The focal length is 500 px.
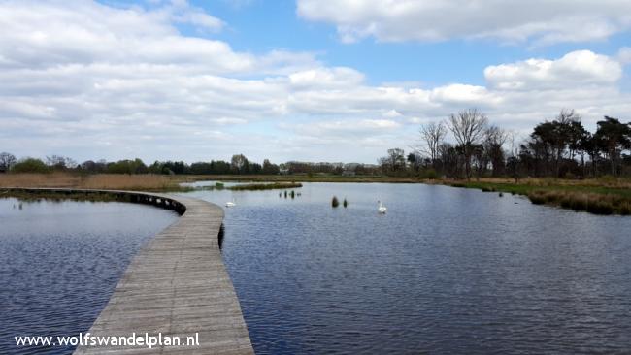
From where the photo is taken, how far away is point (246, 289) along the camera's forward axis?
33.6 feet

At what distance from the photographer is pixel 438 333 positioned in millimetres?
7738

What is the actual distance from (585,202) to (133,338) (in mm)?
25957

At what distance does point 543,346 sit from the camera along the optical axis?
7.18 m

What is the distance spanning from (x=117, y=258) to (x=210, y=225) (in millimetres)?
4437

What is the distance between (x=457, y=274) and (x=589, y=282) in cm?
270

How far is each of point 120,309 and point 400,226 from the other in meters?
14.4

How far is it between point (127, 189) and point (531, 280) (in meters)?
38.6

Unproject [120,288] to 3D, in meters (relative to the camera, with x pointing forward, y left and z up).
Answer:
(8.57, 3.33, -1.90)

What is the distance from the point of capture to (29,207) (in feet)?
100

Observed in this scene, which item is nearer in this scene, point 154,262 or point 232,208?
point 154,262

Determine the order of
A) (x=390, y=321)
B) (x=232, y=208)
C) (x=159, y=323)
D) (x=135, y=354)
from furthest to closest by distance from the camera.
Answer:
(x=232, y=208) → (x=390, y=321) → (x=159, y=323) → (x=135, y=354)

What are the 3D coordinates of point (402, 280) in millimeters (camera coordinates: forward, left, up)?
(10867, -1886, -2244)

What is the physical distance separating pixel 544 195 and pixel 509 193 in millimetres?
9643

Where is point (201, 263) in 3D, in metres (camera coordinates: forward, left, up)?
(10.83, 2.47, -1.86)

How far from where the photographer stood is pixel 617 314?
8555 millimetres

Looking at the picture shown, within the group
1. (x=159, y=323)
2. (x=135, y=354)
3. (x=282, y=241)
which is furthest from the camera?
(x=282, y=241)

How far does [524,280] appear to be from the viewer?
35.7ft

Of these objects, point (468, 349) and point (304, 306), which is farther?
point (304, 306)

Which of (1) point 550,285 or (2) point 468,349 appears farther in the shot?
(1) point 550,285

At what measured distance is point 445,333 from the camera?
7.73 metres

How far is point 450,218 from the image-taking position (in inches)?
907

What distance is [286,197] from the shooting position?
38.7 metres
